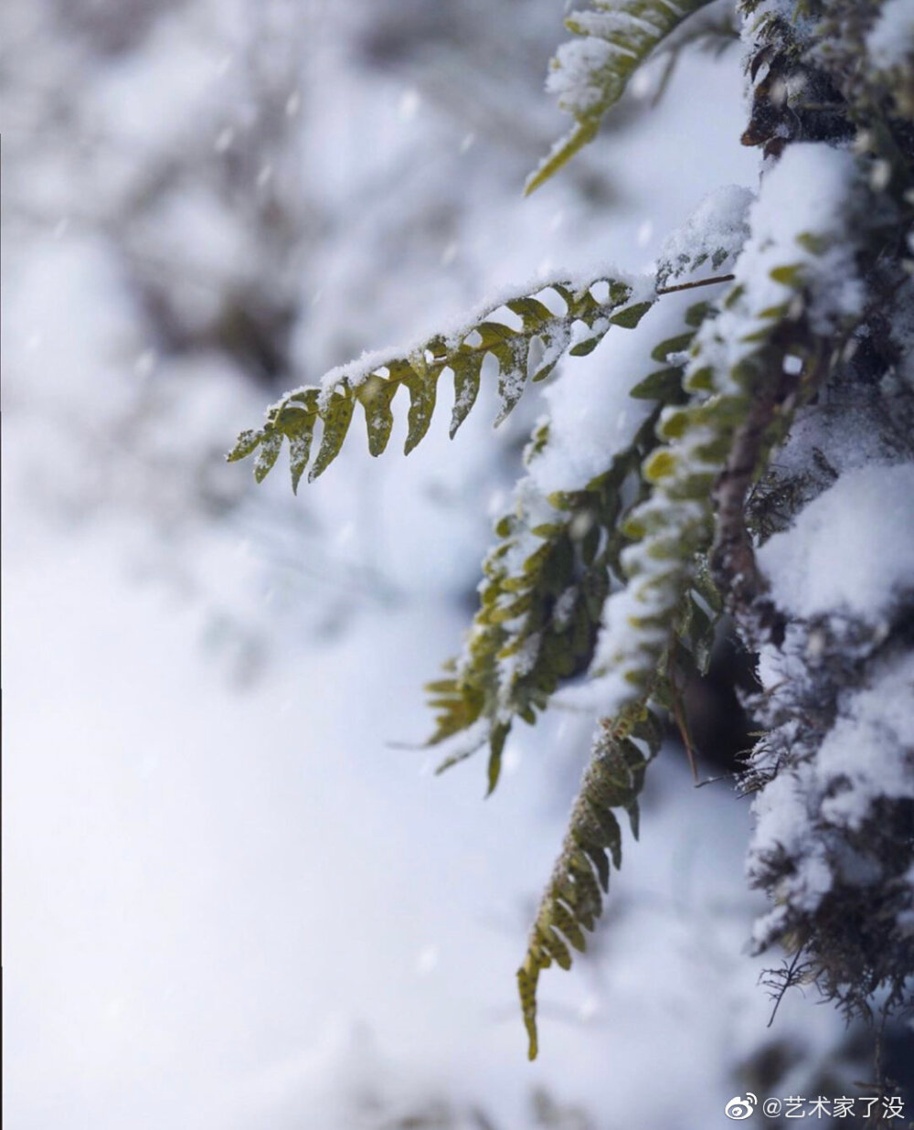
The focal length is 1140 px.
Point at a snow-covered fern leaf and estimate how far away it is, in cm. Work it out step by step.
Pixel: (702, 473)
Edge pixels: (532, 1049), (837, 154)
Size in the image = √((837 − 532)² + (1049 − 154)²) = 946 px
Real size ≈ 25.0 cm
Depth = focal length × real size ÷ size in the image = 1140 × 25.0 ÷ 946 = 30.1 cm
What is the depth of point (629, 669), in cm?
29.4
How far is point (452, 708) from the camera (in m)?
0.337
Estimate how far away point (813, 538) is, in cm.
35.2
